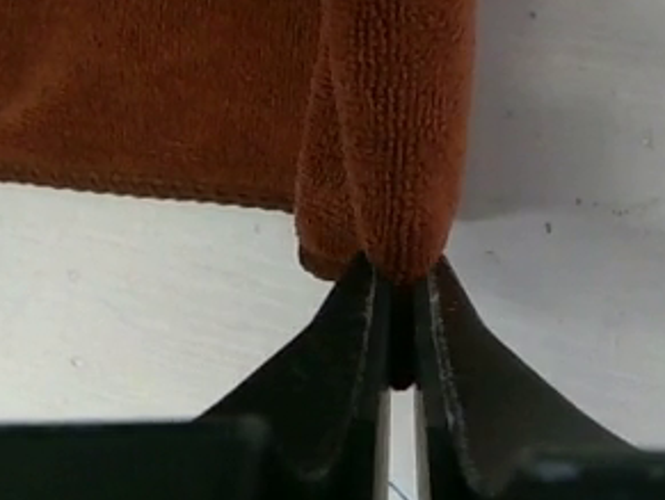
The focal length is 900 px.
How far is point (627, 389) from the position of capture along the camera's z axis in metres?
0.18

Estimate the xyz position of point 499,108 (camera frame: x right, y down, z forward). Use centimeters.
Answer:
(3.2, -2.7, 17.1)

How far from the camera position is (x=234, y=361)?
0.22 metres

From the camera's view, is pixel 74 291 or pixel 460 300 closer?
pixel 460 300

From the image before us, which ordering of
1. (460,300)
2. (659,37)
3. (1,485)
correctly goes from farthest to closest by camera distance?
(659,37) → (460,300) → (1,485)

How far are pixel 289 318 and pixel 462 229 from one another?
4.9 centimetres

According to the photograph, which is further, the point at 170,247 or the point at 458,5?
the point at 170,247

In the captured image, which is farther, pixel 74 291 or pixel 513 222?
pixel 74 291

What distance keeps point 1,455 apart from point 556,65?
0.14 m

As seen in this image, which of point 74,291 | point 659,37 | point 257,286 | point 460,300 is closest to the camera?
point 460,300

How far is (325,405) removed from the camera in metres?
0.09

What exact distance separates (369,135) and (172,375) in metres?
0.11

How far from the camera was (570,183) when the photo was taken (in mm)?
171

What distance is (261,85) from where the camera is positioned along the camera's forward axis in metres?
0.18

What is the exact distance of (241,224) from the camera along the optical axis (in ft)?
0.67

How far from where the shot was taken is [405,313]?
0.431 ft

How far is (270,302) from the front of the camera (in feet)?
0.69

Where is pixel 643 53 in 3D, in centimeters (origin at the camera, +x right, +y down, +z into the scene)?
(5.6, -3.5, 15.6)

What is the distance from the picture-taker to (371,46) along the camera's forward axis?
0.443 ft

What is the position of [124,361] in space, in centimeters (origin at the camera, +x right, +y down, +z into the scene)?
(-5.2, 2.8, 23.4)

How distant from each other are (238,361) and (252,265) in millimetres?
26
